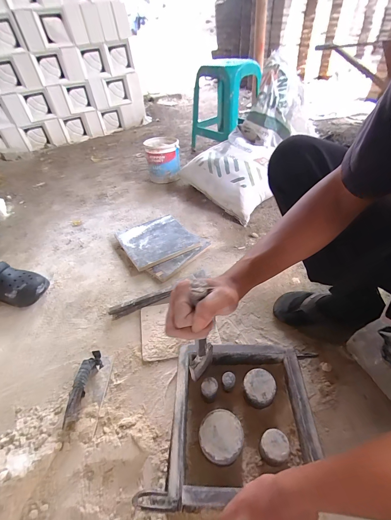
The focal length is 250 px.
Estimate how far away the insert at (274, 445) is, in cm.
41.9
